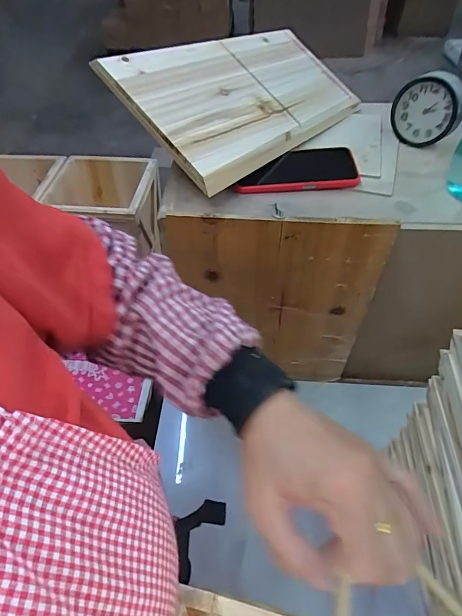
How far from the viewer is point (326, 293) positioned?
0.56 meters

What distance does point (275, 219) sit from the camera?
47.2 centimetres

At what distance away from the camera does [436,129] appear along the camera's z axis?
57.0cm

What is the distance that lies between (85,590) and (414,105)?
2.193ft

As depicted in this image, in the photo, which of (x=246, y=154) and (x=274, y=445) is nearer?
(x=274, y=445)

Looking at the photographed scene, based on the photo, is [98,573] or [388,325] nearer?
[98,573]

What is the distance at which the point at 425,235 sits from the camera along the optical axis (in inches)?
19.11

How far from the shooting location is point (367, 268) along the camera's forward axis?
527 millimetres

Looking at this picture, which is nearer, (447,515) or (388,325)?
(447,515)

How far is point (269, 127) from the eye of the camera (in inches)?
21.29

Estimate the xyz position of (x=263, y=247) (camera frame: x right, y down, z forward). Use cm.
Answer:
(4.1, -7.8, 50.7)

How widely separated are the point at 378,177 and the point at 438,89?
0.15 m

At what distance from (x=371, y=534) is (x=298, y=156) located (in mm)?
484

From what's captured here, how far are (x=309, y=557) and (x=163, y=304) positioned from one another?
0.639 feet

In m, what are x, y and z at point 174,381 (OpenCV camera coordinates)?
(-0.043, 0.056, 0.297)

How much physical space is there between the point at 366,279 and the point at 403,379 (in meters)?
0.29

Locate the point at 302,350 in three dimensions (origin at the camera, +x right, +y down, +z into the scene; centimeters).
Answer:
(12.1, 7.3, 67.0)

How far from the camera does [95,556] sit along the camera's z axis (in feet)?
0.52

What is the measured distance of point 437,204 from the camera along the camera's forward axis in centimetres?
50.6

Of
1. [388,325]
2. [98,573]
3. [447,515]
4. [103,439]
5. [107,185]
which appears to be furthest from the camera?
[107,185]

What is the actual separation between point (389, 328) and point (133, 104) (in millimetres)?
486

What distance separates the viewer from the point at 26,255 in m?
0.23

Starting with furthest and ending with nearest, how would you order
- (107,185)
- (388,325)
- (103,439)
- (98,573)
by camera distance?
(107,185)
(388,325)
(103,439)
(98,573)
